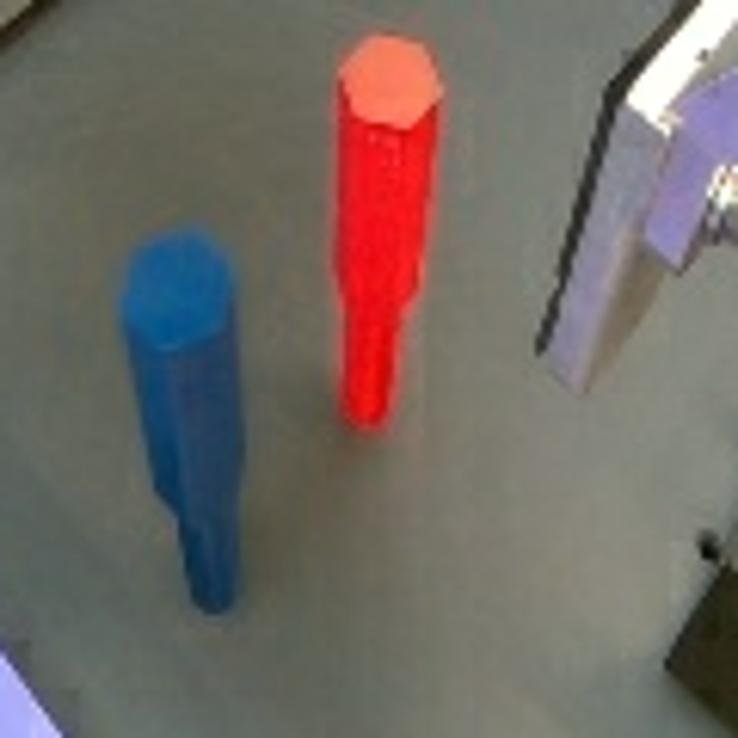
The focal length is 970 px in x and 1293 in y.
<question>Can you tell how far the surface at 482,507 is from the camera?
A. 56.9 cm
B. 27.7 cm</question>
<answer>B. 27.7 cm</answer>
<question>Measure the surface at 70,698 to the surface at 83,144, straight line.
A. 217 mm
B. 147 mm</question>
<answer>B. 147 mm</answer>
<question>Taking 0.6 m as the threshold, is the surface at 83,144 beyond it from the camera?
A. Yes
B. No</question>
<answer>B. No</answer>
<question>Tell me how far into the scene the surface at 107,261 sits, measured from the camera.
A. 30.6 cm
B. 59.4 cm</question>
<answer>A. 30.6 cm</answer>
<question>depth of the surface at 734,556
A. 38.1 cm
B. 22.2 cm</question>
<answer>B. 22.2 cm</answer>
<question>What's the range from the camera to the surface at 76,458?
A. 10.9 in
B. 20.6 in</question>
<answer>A. 10.9 in</answer>
